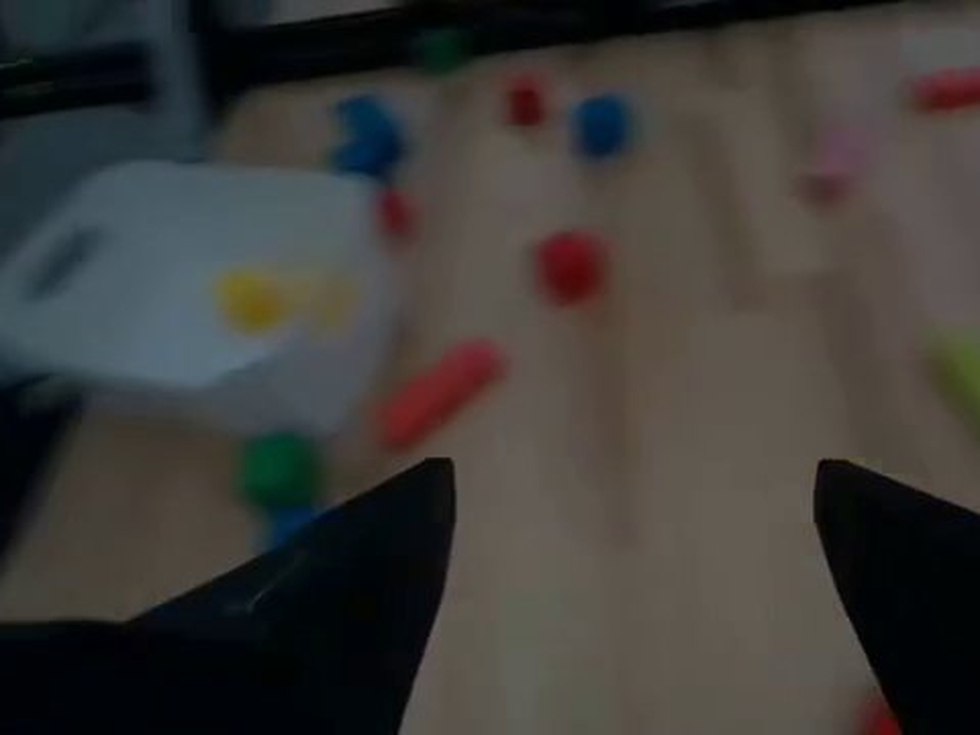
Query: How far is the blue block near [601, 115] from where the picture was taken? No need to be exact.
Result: 0.47 m
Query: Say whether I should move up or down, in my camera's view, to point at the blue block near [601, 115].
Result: up
